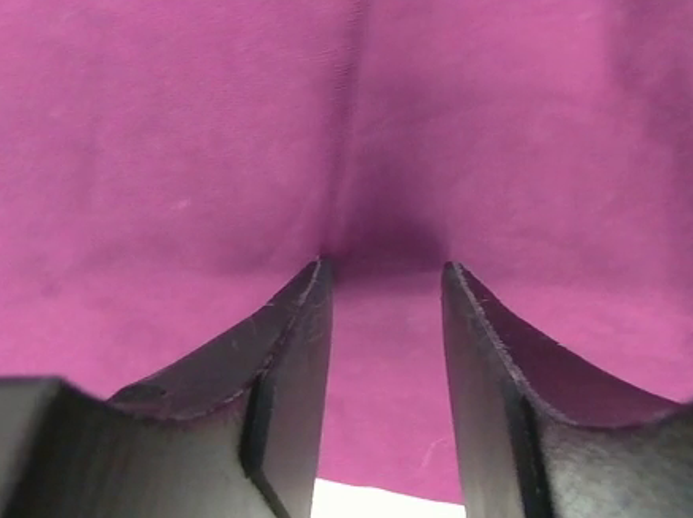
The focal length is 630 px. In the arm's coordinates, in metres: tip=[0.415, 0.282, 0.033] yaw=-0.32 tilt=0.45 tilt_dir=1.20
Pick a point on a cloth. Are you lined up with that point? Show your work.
Cloth: pixel (194, 53)
Where the gripper would land: (385, 249)
Error right in the picture ≈ -0.043 m
Error up in the picture ≈ 0.051 m
Picture right, in the arm's axes = (cos(yaw), sin(yaw)) = (cos(-0.32), sin(-0.32)) = (0.949, -0.315)
Picture up, in the arm's axes = (-sin(yaw), cos(yaw)) = (0.315, 0.949)
Move = error right × picture right + error up × picture up = -0.043 × (0.949, -0.315) + 0.051 × (0.315, 0.949) = (-0.025, 0.062) m
Goal = tip + move = (0.415, 0.282) + (-0.025, 0.062) = (0.390, 0.344) m
Length of the move = √((-0.025)² + 0.062²) = 0.067 m
Lined up (within 0.02 m)? 0.067 ≥ 0.02, so no
